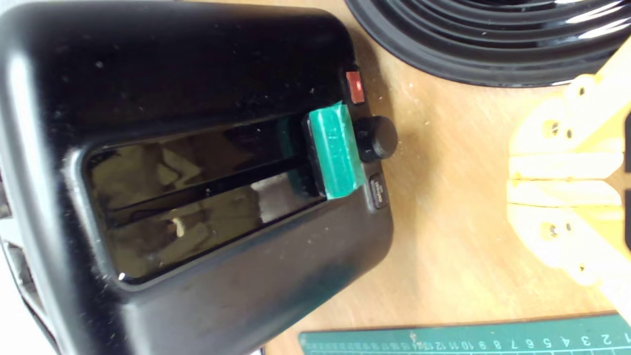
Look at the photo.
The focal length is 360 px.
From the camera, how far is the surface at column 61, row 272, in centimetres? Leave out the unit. 17
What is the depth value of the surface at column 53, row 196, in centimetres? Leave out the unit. 17
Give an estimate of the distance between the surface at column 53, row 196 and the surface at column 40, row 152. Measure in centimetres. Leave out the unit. 2
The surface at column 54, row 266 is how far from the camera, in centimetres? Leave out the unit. 17
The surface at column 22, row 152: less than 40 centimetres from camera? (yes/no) Yes.
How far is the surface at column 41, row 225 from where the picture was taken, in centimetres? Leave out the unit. 17
